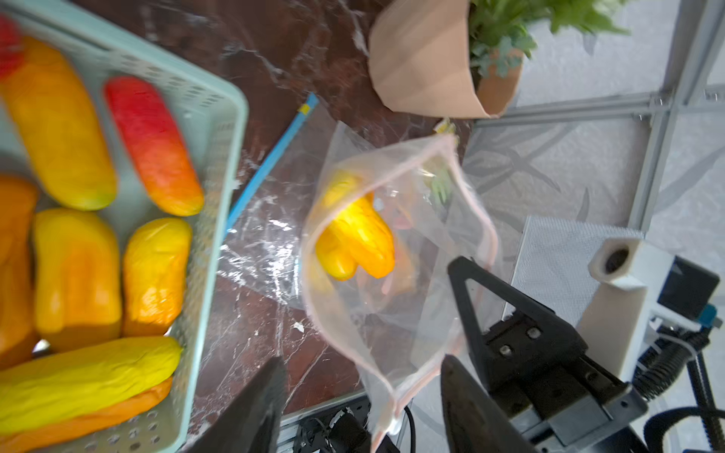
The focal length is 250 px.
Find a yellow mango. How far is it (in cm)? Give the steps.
Position in the image: (157, 249)
Opposite edges: (146, 334), (161, 218)
Apparent span = √((161 - 146)² + (334 - 218)²) = 117 px
Real span ≈ 10.7 cm
Distance from the camera = focal length · real span / apparent span = 250 · 10.7 / 117 = 22.9 cm
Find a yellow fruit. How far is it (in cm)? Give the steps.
Position in the image: (64, 385)
Opposite edges: (78, 349), (96, 410)
Apparent span = √((96 - 78)² + (410 - 349)²) = 64 px
Real span ≈ 4.9 cm
Distance from the camera = focal length · real span / apparent span = 250 · 4.9 / 64 = 19.1 cm
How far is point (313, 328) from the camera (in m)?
0.45
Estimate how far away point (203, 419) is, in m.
0.35
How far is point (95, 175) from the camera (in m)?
0.20
